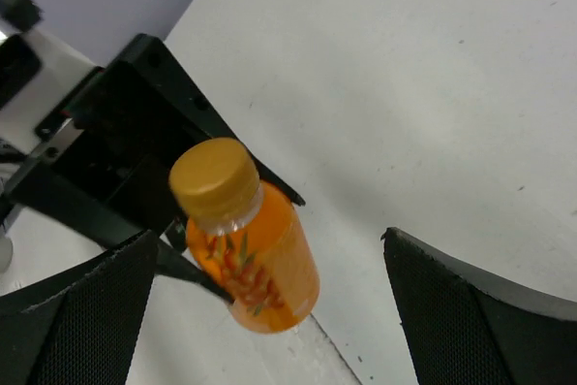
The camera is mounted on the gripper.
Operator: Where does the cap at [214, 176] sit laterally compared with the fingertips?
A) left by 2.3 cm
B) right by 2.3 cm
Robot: A)
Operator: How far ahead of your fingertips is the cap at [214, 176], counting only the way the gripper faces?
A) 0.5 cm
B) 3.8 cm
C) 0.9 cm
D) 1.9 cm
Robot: D)
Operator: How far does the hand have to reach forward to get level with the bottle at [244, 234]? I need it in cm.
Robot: 0.9 cm
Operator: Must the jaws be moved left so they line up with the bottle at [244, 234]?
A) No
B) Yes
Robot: B)
